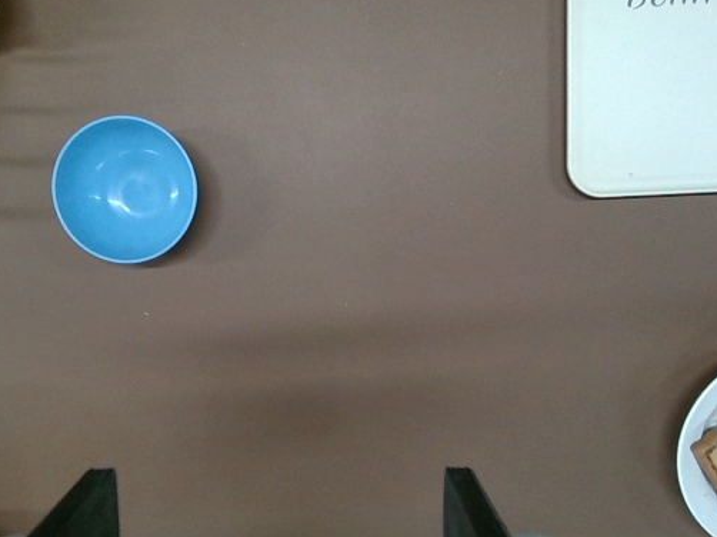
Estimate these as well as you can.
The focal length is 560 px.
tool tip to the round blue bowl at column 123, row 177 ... 44.3 centimetres
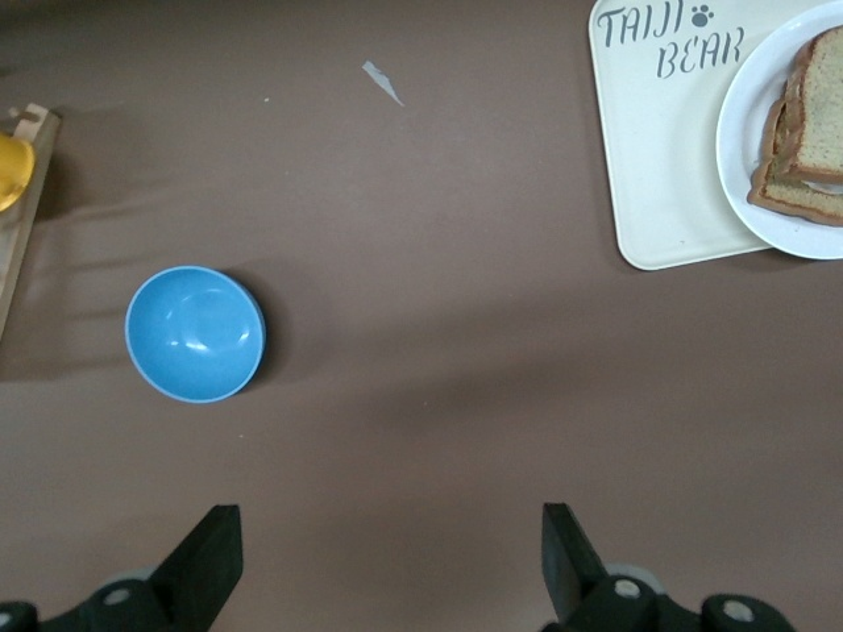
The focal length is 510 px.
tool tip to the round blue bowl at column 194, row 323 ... 42.9 centimetres
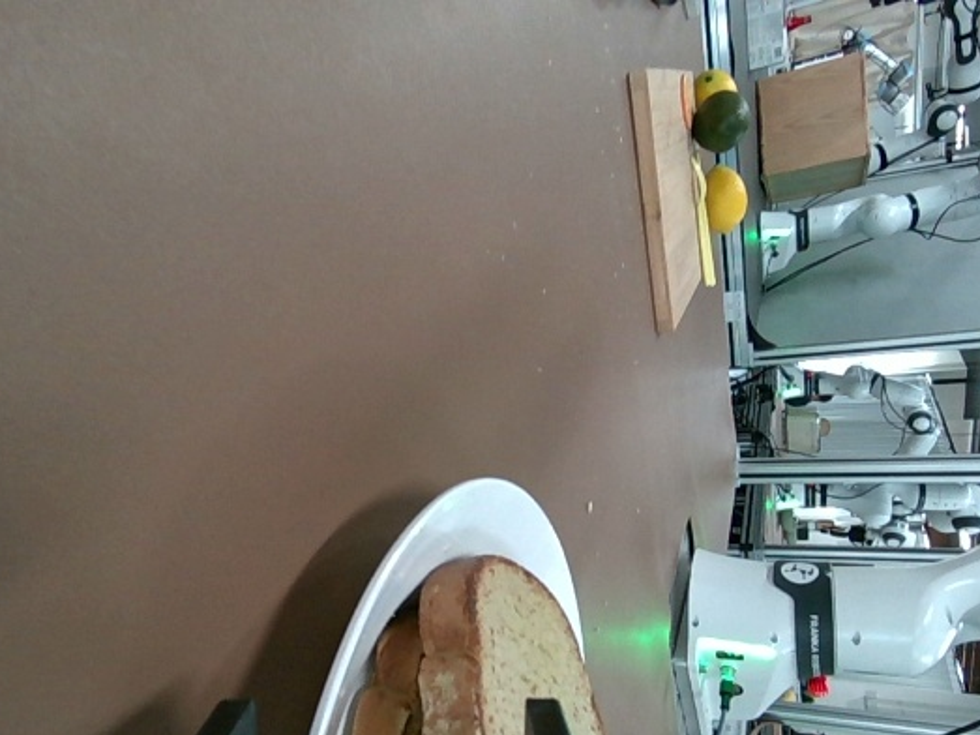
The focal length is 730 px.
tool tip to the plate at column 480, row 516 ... 10.1 centimetres
